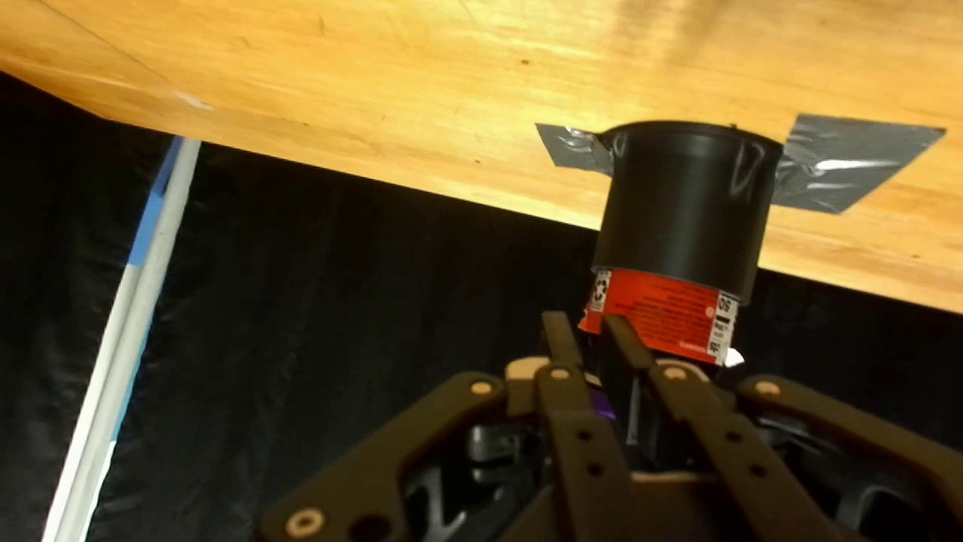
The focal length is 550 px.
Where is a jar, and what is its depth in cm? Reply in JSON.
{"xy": [662, 315], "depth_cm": 25.5}
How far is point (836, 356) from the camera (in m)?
0.632
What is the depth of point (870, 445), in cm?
10.1
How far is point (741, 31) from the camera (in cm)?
17.4
